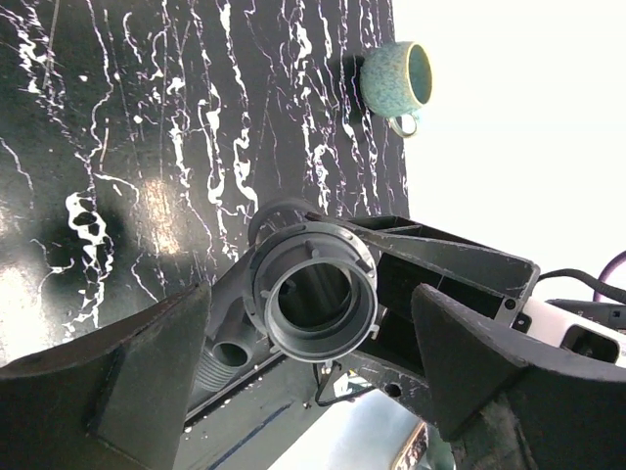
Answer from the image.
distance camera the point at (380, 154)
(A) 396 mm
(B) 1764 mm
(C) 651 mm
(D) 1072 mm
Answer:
C
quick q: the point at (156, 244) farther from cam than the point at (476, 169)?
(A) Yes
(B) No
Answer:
B
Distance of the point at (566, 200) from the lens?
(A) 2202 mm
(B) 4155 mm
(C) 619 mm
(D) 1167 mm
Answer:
C
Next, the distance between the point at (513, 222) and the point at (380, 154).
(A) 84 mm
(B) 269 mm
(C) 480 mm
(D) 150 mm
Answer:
B
